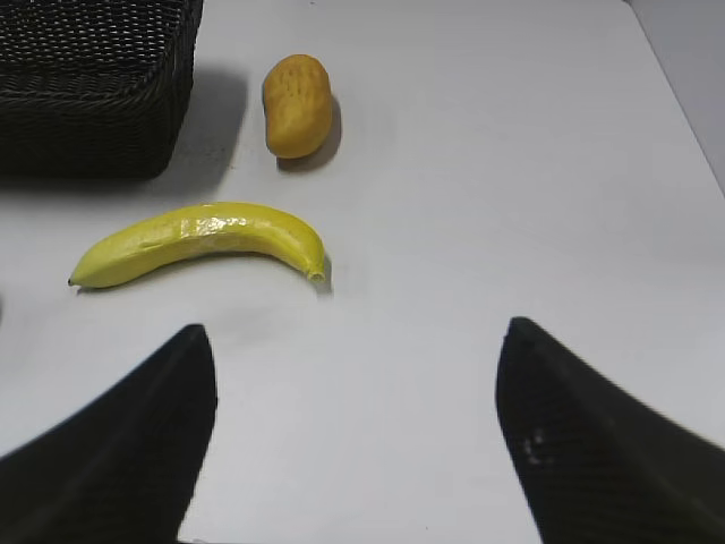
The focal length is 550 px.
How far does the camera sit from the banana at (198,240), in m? roughly 0.413 m
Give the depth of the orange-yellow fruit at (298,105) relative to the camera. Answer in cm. roughly 47.8 cm
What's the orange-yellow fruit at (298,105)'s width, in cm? roughly 6.1 cm
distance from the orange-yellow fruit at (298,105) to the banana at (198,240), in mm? roughly 149 mm
